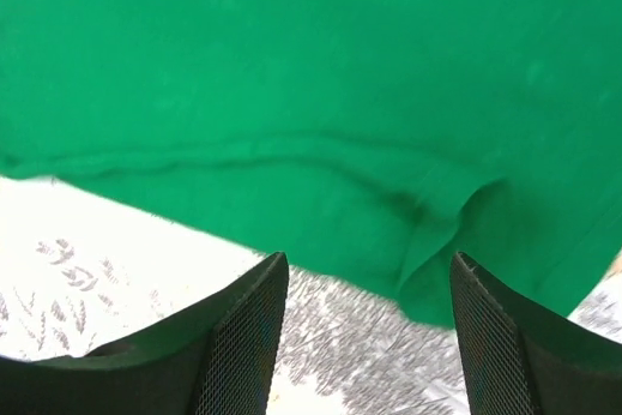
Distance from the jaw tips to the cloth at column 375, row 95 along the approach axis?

about 10 cm

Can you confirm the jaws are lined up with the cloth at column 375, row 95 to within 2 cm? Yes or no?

yes

